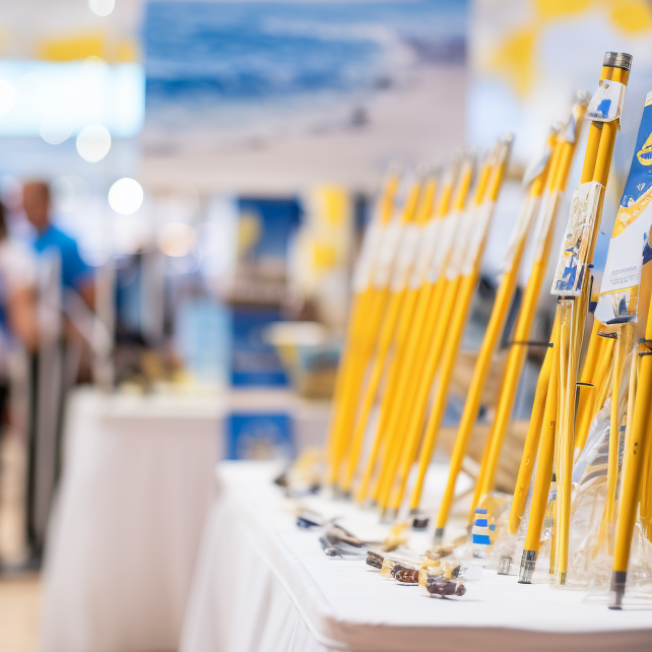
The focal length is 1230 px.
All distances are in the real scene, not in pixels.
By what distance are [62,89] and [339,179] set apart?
362 inches

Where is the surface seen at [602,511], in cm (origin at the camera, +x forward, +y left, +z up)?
(165, -37, -25)

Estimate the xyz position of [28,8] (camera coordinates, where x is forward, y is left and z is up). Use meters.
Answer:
(8.96, 2.19, 2.34)

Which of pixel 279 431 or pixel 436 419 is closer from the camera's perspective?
pixel 436 419

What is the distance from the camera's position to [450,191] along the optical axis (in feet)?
7.49

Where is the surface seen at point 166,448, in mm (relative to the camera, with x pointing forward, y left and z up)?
(3773, 489, -373)

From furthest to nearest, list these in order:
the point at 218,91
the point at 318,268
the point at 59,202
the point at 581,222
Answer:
the point at 59,202 > the point at 318,268 > the point at 218,91 > the point at 581,222

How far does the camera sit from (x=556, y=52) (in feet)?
17.3

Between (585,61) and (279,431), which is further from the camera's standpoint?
(585,61)

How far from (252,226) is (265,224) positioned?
0.15 ft

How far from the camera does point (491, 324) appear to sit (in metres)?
1.93

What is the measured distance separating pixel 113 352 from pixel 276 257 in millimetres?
635

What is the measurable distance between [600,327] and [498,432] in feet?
0.82

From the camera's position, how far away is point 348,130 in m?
3.65

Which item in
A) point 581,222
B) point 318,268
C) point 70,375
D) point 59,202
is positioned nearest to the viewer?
point 581,222

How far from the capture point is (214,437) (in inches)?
149

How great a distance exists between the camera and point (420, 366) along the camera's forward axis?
7.37ft

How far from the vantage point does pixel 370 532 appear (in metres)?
2.04

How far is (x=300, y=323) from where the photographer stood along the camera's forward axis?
480 centimetres

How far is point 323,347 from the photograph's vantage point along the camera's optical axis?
378 centimetres

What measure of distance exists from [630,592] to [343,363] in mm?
1181

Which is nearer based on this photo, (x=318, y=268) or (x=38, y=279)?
(x=38, y=279)

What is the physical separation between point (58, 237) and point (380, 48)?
80.1 inches
